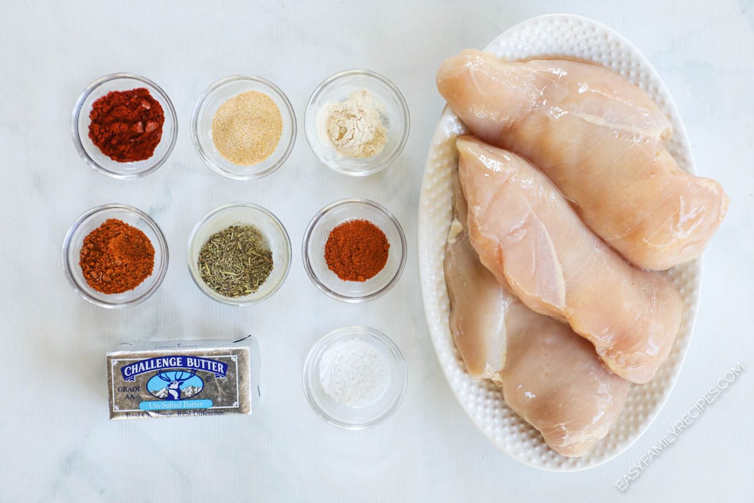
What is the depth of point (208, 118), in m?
0.61
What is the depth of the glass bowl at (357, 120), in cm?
61.5
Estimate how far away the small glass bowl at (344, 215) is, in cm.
61.9
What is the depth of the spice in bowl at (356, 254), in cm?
60.7
